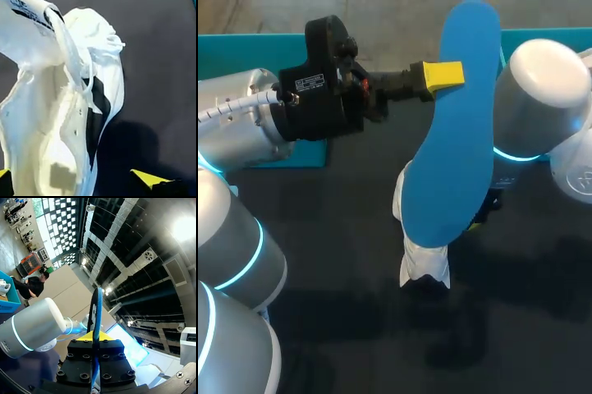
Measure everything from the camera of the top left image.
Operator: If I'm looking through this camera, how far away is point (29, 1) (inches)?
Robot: Approximately 2.4 in.
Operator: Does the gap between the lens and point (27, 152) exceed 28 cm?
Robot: No
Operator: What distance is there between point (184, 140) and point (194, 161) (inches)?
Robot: Around 1.4 in.
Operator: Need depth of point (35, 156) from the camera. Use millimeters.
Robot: Looks like 143 mm.
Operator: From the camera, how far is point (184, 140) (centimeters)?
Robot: Around 19.9 cm.
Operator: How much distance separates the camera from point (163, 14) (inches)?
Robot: Estimated at 9.9 in.
